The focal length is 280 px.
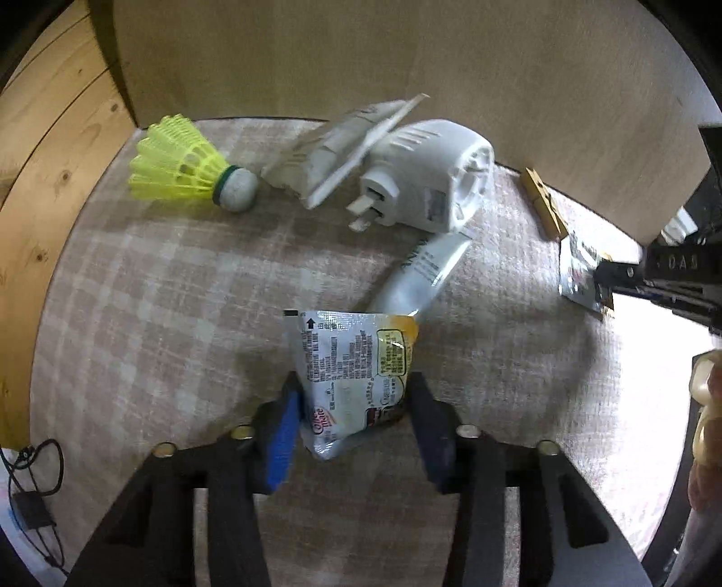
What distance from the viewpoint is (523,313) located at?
0.13 m

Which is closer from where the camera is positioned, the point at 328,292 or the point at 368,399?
the point at 368,399

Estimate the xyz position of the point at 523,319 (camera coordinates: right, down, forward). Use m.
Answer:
(0.088, 0.007, 0.130)

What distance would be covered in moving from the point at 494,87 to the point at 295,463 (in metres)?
0.24

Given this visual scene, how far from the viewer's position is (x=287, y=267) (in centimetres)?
13.2

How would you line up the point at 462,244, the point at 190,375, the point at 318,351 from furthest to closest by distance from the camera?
the point at 462,244, the point at 190,375, the point at 318,351

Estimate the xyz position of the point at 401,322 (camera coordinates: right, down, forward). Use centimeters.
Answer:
(1.6, 0.6, 10.1)

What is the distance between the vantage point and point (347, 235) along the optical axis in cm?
13.8

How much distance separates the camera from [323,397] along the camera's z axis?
0.09 m

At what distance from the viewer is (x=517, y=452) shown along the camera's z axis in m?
0.07

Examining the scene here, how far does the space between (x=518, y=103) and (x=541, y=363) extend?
0.542 ft

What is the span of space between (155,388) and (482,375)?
16.5 cm

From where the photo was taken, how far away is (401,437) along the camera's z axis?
112 mm

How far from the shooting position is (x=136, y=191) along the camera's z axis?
12.3 centimetres

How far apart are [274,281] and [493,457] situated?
0.382ft

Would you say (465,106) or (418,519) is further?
(465,106)

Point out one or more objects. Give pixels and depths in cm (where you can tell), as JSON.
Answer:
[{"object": "white plug adapter", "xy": [424, 176]}, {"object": "cloth", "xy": [158, 307], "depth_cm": 12.4}, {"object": "neon-yellow shuttlecock", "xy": [174, 165], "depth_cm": 11.9}, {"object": "central sachet", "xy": [352, 375], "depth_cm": 9.2}]

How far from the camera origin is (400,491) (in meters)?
0.10
